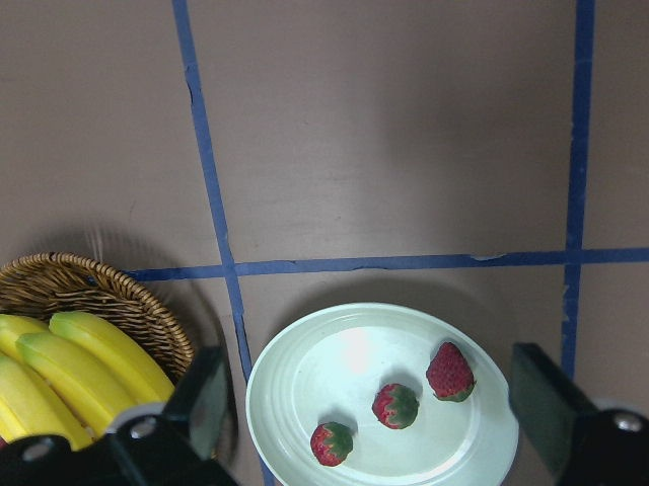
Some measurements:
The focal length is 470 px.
What is the distance between the camera and the spot at pixel (582, 167), in inches? Roughly is fine. Number only. Answer: 11
How far is the plate at (335, 358) from me, looking through this camera, in inches? Roughly is fine. Number only. Answer: 14
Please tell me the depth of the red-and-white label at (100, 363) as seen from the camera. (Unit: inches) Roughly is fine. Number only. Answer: not in the image
Between the spot at pixel (15, 91) and the spot at pixel (121, 281), what's the distance, in inches? Roughly is fine. Number only. Answer: 6
